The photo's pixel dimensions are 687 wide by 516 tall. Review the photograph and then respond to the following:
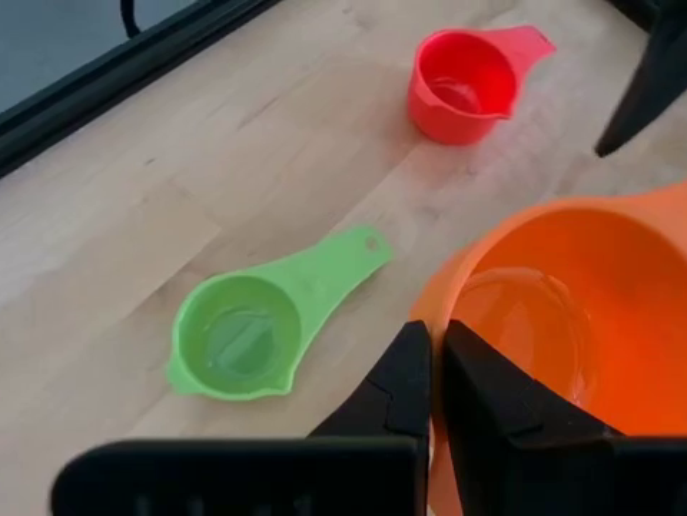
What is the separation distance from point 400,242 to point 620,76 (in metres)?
0.27

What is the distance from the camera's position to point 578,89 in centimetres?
37.2

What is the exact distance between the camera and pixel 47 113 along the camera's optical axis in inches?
11.17

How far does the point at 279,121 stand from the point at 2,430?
229mm

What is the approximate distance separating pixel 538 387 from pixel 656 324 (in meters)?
0.09

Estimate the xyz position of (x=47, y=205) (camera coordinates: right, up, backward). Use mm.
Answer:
(-166, 29, -278)

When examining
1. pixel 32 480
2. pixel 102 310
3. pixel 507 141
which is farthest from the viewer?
pixel 507 141

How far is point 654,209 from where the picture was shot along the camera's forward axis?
0.384 ft

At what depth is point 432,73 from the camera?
327 mm

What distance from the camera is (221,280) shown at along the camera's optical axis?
244mm

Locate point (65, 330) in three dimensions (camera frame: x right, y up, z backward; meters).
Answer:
(-0.144, -0.038, -0.255)

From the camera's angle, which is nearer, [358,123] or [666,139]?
[358,123]

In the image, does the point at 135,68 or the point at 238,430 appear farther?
the point at 135,68

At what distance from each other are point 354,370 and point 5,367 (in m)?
0.18

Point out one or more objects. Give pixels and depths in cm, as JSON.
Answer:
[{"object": "green cup", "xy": [236, 337], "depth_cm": 25.6}, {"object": "red cup", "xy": [464, 86], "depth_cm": 33.5}]

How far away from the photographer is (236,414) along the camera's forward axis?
0.823ft

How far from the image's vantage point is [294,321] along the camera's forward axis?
0.802 ft

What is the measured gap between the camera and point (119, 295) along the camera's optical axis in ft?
0.87
